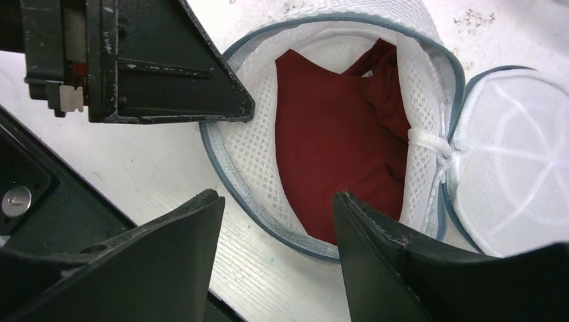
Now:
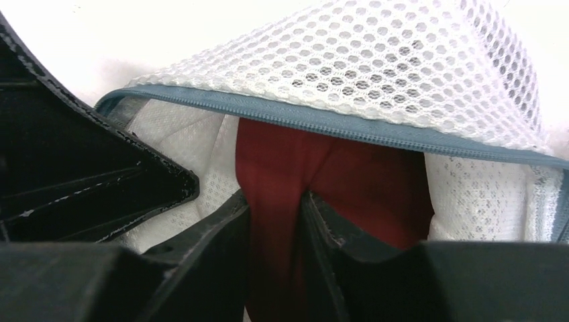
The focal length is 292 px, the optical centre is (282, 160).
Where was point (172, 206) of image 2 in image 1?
moved
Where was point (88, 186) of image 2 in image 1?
moved
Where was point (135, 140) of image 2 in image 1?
moved
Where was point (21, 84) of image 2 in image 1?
moved
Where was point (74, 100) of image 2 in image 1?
moved
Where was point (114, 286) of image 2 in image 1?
on the gripper
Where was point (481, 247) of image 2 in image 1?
on the gripper
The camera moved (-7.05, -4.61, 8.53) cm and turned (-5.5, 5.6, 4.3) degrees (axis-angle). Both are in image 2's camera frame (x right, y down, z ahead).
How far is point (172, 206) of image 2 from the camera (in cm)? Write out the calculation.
Match in image 1: it moved, so can't triangulate
Depth: about 14.4 cm
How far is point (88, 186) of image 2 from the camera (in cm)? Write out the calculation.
Match in image 1: it moved, so can't triangulate
Depth: about 10.8 cm
